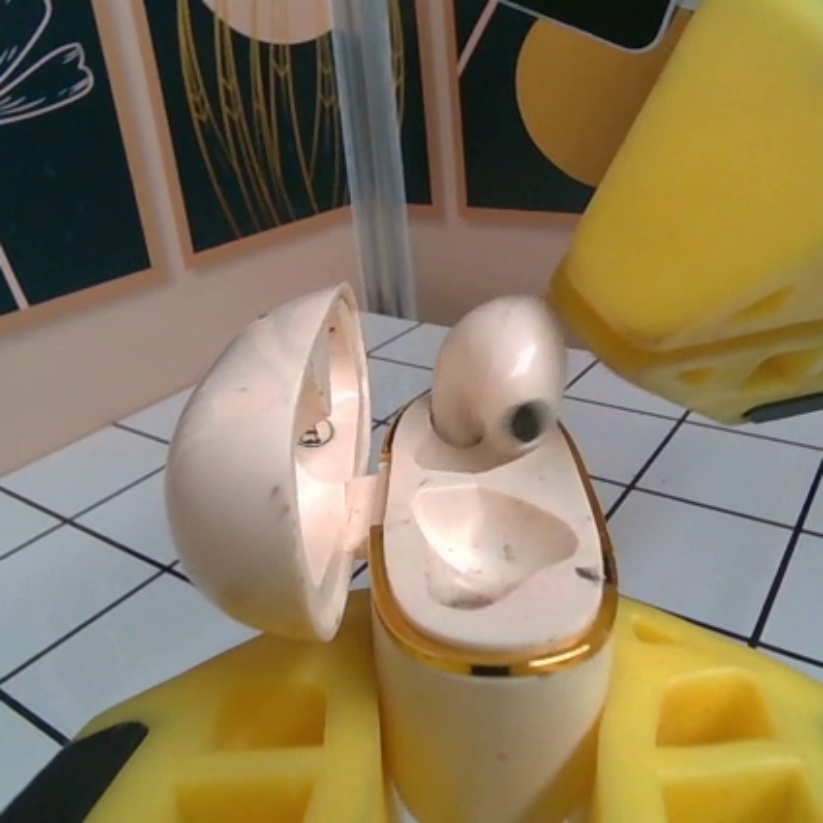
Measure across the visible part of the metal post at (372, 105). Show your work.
Real size ≈ 5.8 cm
Edge pixels: (339, 108), (395, 103)
Apparent size = √((395 - 339)² + (108 - 103)²) = 56 px
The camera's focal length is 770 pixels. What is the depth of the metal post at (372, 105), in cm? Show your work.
Distance from the camera = focal length · real size / apparent size = 770 · 5.8 / 56 = 79.8 cm
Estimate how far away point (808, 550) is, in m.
0.415
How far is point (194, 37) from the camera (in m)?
0.625
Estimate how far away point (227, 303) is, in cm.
69.9
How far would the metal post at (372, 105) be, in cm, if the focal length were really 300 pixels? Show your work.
Distance from the camera = focal length · real size / apparent size = 300 · 5.8 / 56 = 31.1 cm
